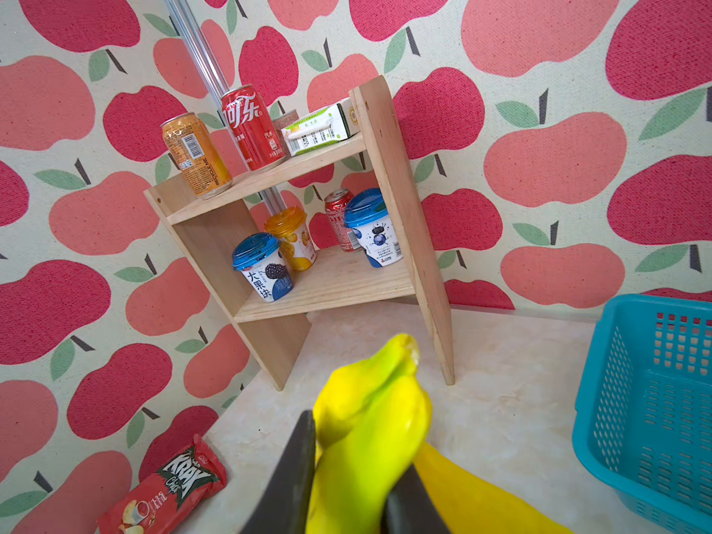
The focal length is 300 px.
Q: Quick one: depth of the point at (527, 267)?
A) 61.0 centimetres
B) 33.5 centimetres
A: A
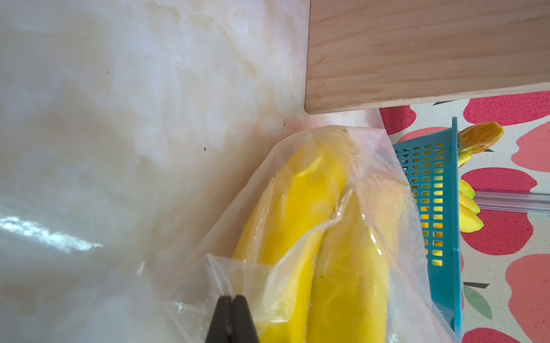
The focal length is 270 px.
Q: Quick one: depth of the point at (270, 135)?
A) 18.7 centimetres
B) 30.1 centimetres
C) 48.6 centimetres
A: A
